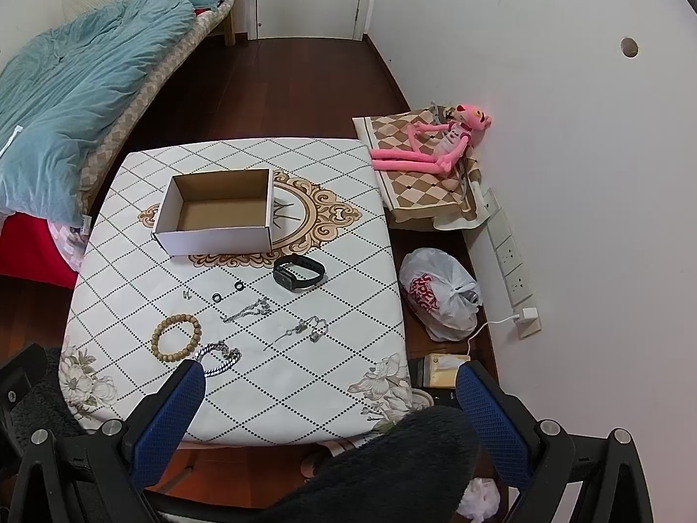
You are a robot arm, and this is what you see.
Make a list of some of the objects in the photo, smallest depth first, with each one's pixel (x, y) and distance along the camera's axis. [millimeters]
- black fitness band: [286, 279], 425 mm
- silver chain necklace: [262, 307], 429 mm
- white cardboard box: [221, 211], 494 mm
- white charger plug: [526, 315], 598 mm
- white power strip: [514, 272], 705 mm
- pink panther plush toy: [464, 120], 750 mm
- white plastic bag: [440, 291], 761 mm
- checkered cushion: [408, 195], 854 mm

